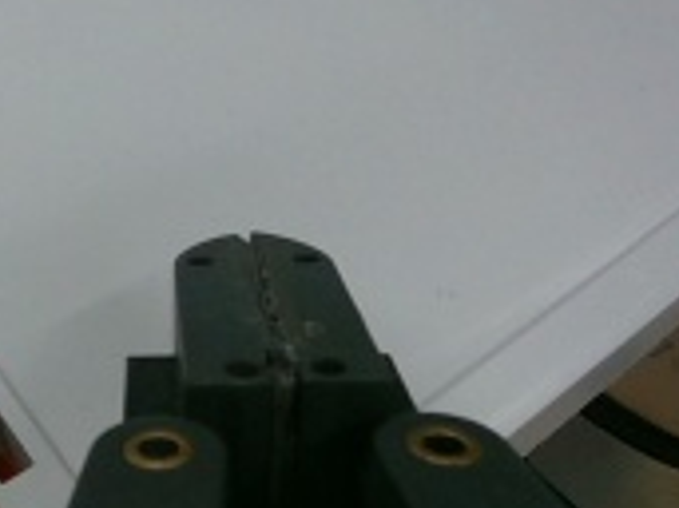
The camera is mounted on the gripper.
1. Tell me: the spot at <29, 343> or the spot at <605, 204>, which is nearer the camera?
That would be the spot at <29, 343>.
2. distance camera the spot at <45, 228>
Report lengths in centimeters.
It's about 12.3cm away.
3. How far away does the spot at <21, 53> sit from the point where this was shot in centimeters?
Roughly 15.1cm.
4. The spot at <665, 33> and the spot at <37, 259>: which of them is farther from the lens?
The more distant is the spot at <665, 33>.
5. Range to the spot at <589, 343> in centimeters?
About 10.2cm.
